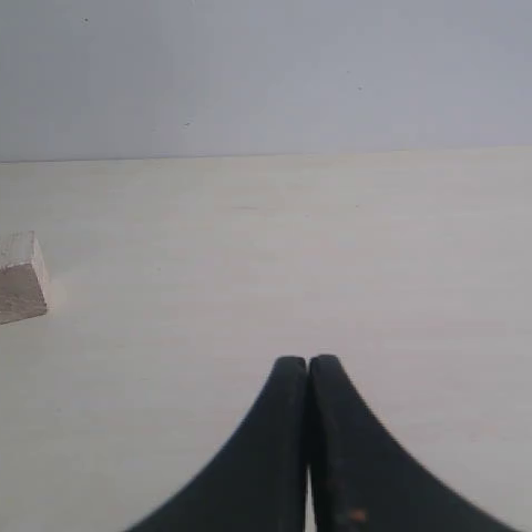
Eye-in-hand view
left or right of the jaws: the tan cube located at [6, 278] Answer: left
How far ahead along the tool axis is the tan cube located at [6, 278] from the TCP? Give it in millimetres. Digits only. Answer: 279
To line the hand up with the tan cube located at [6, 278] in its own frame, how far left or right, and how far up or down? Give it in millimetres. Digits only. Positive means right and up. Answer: -219, -94
